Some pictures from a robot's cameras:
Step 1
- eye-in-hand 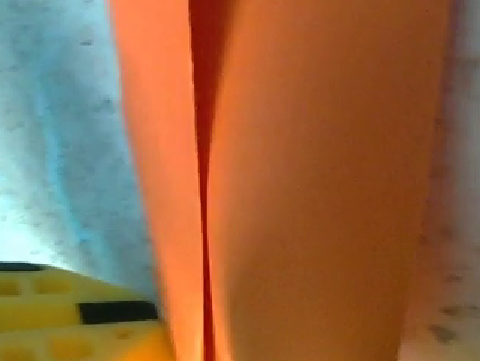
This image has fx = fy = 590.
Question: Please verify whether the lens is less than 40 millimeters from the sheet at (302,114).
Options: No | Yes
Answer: No

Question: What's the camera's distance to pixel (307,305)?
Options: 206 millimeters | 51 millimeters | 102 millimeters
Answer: 102 millimeters

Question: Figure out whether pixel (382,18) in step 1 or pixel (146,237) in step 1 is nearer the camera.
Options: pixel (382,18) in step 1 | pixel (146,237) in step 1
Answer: pixel (382,18) in step 1

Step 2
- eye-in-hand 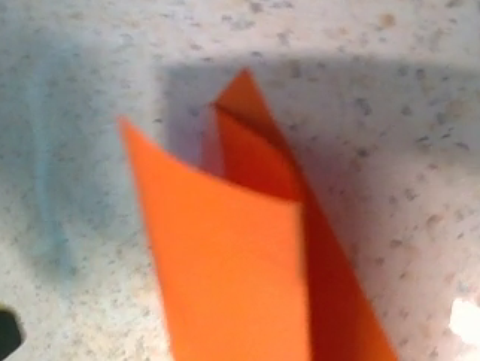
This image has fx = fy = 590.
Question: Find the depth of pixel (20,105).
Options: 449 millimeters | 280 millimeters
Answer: 280 millimeters

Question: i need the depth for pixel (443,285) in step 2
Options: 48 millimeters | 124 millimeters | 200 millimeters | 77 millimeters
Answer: 124 millimeters

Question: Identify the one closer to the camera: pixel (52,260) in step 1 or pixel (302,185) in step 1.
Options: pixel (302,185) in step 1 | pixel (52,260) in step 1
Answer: pixel (302,185) in step 1

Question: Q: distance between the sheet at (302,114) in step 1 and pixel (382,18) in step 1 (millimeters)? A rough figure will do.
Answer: 20 millimeters

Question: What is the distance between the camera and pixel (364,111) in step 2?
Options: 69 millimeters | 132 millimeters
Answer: 132 millimeters

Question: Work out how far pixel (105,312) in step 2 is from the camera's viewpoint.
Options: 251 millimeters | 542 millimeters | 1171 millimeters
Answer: 251 millimeters

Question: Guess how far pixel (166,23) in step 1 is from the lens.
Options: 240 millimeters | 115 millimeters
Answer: 115 millimeters

